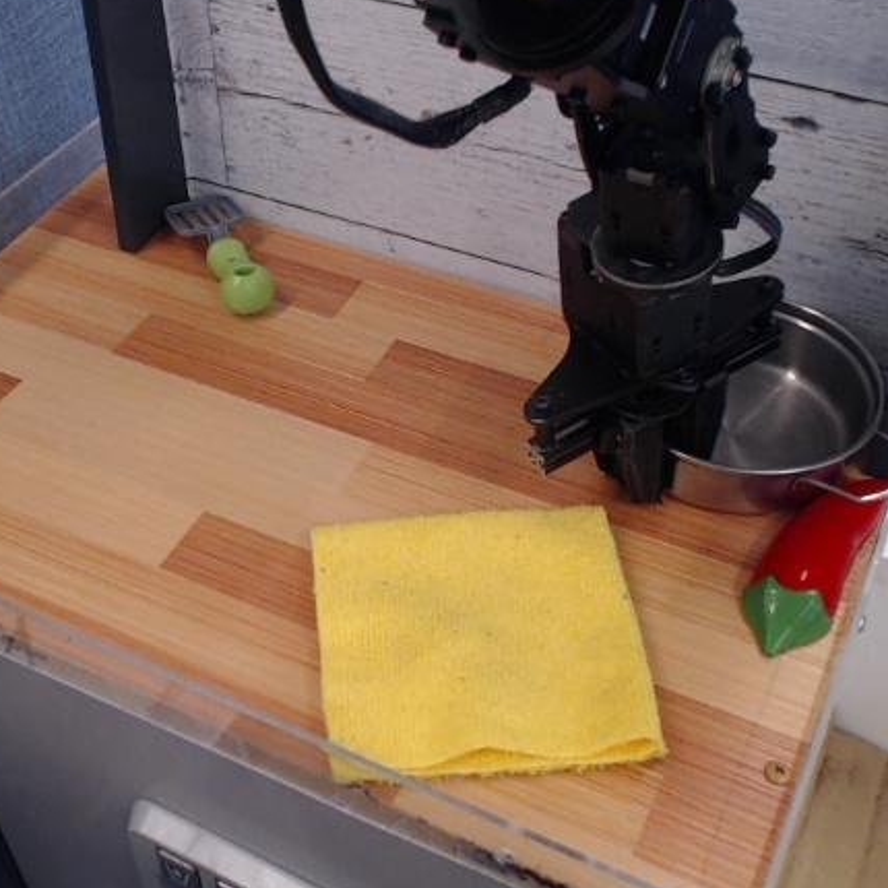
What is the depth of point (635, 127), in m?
0.375
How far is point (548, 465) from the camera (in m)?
0.429
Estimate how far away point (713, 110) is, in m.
0.329
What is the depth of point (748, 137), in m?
0.360
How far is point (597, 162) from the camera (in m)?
0.368
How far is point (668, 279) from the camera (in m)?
0.379
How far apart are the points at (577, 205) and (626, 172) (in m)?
0.050
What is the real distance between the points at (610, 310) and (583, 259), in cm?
1.9
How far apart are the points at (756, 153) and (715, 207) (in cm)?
2.5
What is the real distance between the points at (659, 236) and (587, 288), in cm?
4.8
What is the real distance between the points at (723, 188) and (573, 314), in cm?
9.1
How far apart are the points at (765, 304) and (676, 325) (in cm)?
4.5
